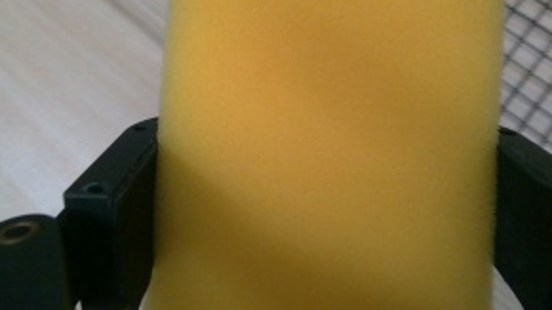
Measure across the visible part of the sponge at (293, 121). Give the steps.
Real span ~ 6.7 cm
Endpoints: (159, 116), (496, 130)
Apparent span = sqrt((496 - 159)**2 + (130 - 116)**2) = 337 px
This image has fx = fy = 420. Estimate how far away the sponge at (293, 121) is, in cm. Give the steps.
Depth = focal length * real span / apparent span = 420 * 6.7 / 337 = 8.4 cm
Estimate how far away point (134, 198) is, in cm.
7.2
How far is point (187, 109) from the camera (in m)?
0.082
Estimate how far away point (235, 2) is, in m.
0.082
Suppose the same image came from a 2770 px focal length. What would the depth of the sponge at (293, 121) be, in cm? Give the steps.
Depth = focal length * real span / apparent span = 2770 * 6.7 / 337 = 55.1 cm
